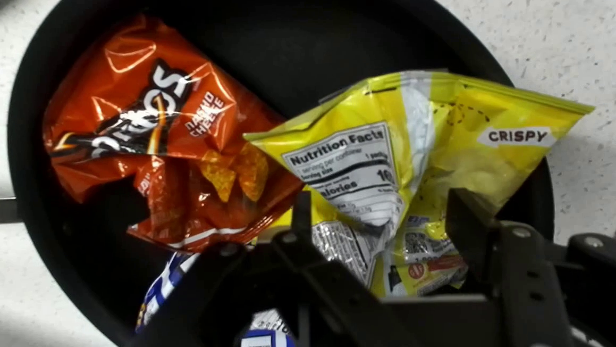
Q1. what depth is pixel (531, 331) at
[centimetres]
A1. Approximately 7.4 centimetres

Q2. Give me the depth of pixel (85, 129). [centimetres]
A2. Approximately 20.3 centimetres

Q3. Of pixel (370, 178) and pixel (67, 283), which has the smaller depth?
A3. Pixel (370, 178)

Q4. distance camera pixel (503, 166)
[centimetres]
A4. Approximately 15.5 centimetres

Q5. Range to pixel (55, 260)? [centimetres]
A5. Approximately 24.1 centimetres

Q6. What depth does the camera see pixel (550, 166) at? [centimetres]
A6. Approximately 21.6 centimetres

